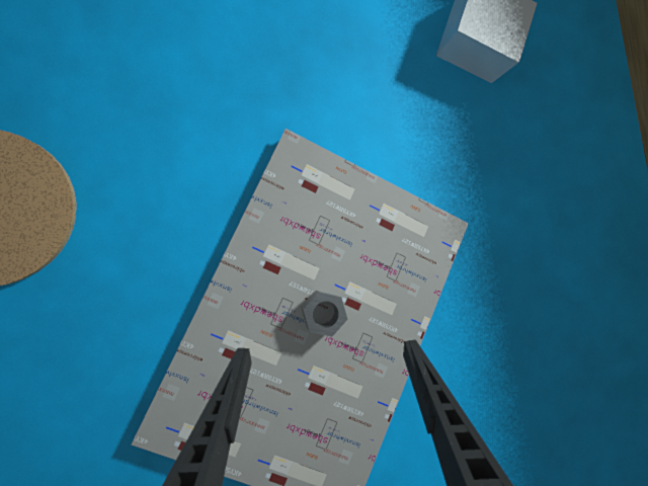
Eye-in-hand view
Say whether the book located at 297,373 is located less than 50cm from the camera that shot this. Yes
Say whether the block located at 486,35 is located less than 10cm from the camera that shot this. No
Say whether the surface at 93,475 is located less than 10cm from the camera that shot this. No
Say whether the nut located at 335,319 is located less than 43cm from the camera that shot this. Yes
